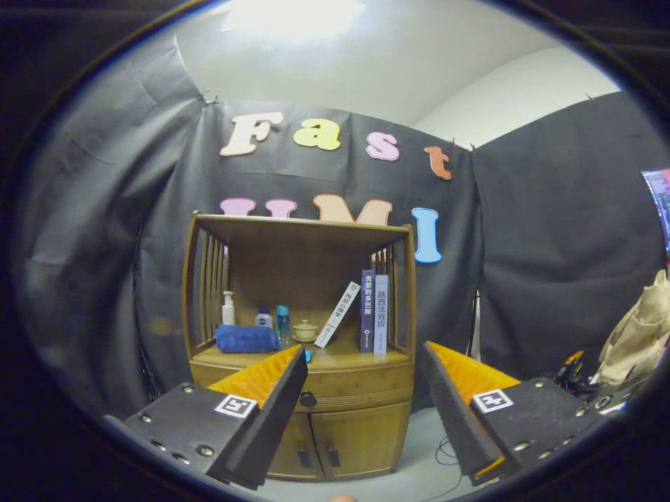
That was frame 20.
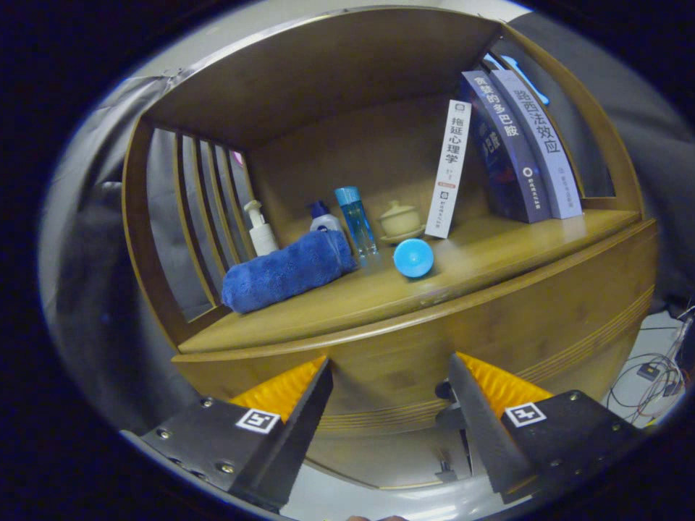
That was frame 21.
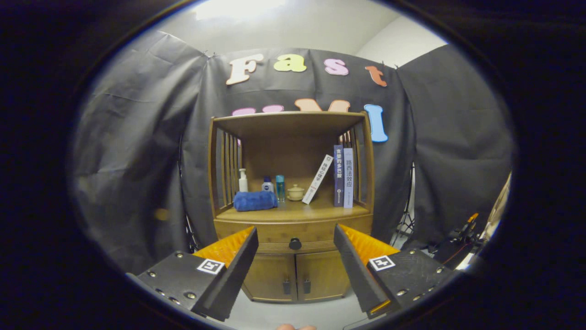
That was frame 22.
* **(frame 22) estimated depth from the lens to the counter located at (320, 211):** 52 cm
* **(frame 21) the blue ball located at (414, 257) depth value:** 18 cm
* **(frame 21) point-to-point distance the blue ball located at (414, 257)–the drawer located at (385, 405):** 14 cm
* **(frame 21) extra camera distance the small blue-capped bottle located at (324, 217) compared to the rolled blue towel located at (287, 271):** 19 cm
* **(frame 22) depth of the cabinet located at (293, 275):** 43 cm
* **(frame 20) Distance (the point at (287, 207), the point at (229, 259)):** 34 cm
